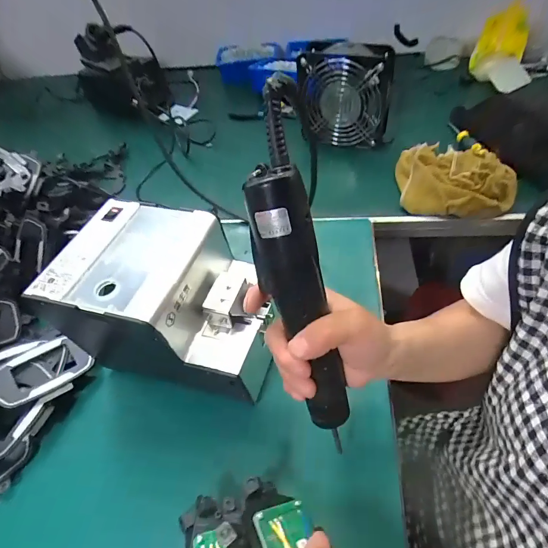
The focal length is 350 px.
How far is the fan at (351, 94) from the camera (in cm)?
58.6
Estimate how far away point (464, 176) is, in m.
0.49
